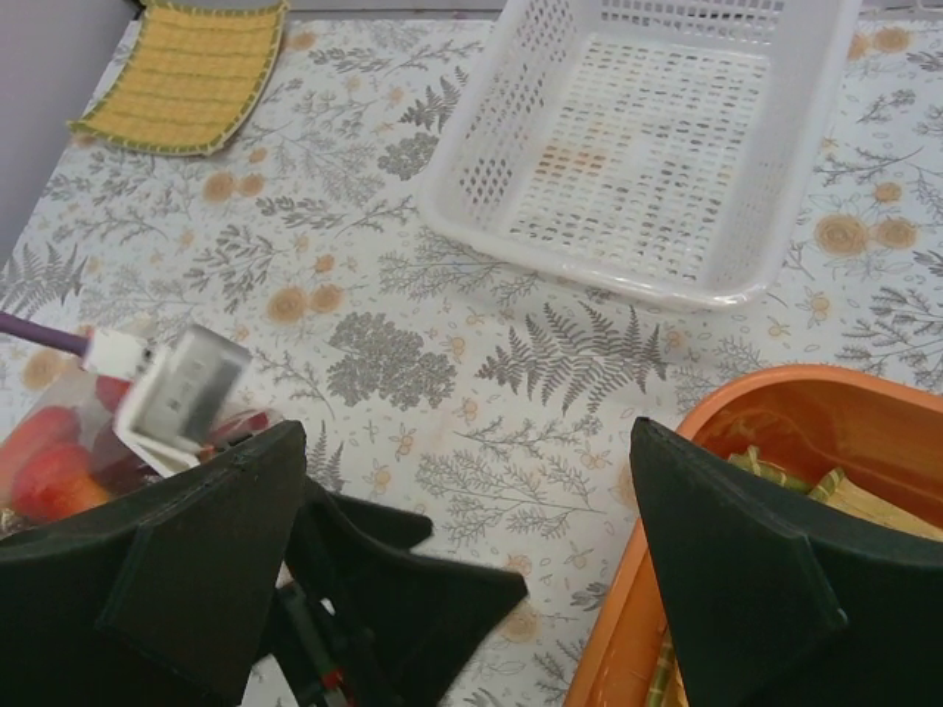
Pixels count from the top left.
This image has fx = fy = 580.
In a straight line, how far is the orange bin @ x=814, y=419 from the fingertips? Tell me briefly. 260mm, roughly.
